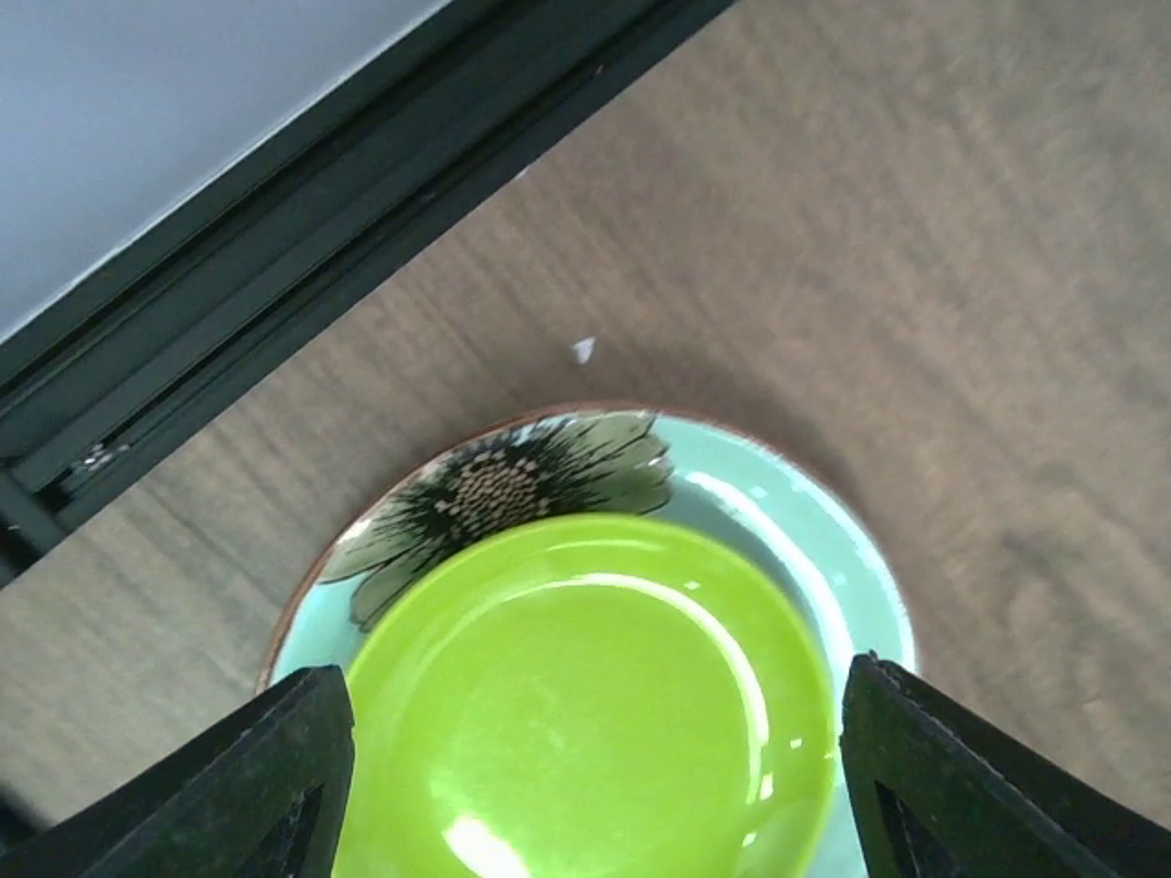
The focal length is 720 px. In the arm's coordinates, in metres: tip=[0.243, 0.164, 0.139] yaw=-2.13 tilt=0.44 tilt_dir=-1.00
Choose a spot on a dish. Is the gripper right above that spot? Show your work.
Dish: pixel (586, 705)
Going straight down, the gripper lands at: (522, 557)
Error right in the picture ≈ 0.020 m
Error up in the picture ≈ -0.049 m
Picture right, in the arm's axes = (cos(yaw), sin(yaw)) = (cos(-2.13), sin(-2.13)) = (-0.531, -0.848)
Picture up, in the arm's axes = (-sin(yaw), cos(yaw)) = (0.848, -0.531)
Move = error right × picture right + error up × picture up = 0.020 × (-0.531, -0.848) + (-0.049) × (0.848, -0.531) = (-0.052, 0.009) m
Goal = tip + move = (0.243, 0.164) + (-0.052, 0.009) = (0.191, 0.173) m
Distance to move = √((-0.052)² + 0.009²) = 0.053 m
Lined up (within 0.02 m)? 0.053 ≥ 0.02, so no
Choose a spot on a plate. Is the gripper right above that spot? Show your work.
Plate: pixel (804, 533)
Going straight down, the gripper lands at: (522, 557)
Error right in the picture ≈ 0.086 m
Error up in the picture ≈ 0.002 m
Picture right, in the arm's axes = (cos(yaw), sin(yaw)) = (cos(-2.13), sin(-2.13)) = (-0.531, -0.848)
Picture up, in the arm's axes = (-sin(yaw), cos(yaw)) = (0.848, -0.531)
Move = error right × picture right + error up × picture up = 0.086 × (-0.531, -0.848) + 0.002 × (0.848, -0.531) = (-0.044, -0.074) m
Goal = tip + move = (0.243, 0.164) + (-0.044, -0.074) = (0.199, 0.090) m
Distance to move = √((-0.044)² + (-0.074)²) = 0.086 m
Lined up (within 0.02 m)? 0.086 ≥ 0.02, so no
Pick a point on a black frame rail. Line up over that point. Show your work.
Black frame rail: pixel (273, 238)
Going straight down, the gripper lands at: (522, 557)
Error right in the picture ≈ -0.072 m
Error up in the picture ≈ 0.094 m
Picture right, in the arm's axes = (cos(yaw), sin(yaw)) = (cos(-2.13), sin(-2.13)) = (-0.531, -0.848)
Picture up, in the arm's axes = (-sin(yaw), cos(yaw)) = (0.848, -0.531)
Move = error right × picture right + error up × picture up = -0.072 × (-0.531, -0.848) + 0.094 × (0.848, -0.531) = (0.118, 0.011) m
Goal = tip + move = (0.243, 0.164) + (0.118, 0.011) = (0.361, 0.175) m
Distance to move = √(0.118² + 0.011²) = 0.119 m
Lined up to begin with (within 0.02 m)? 0.119 ≥ 0.02, so no
